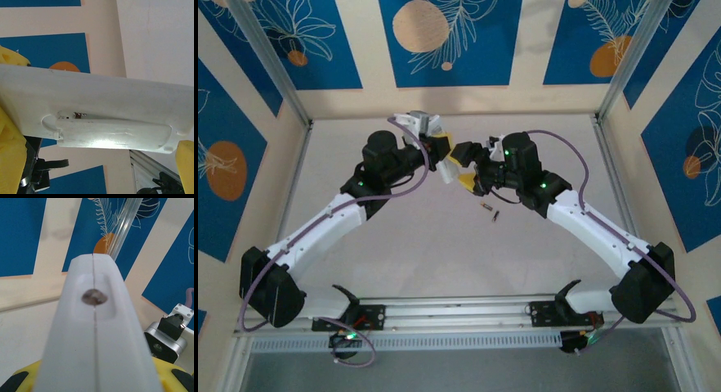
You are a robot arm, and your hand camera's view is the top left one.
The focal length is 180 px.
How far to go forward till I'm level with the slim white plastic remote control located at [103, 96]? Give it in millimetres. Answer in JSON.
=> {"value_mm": 8}
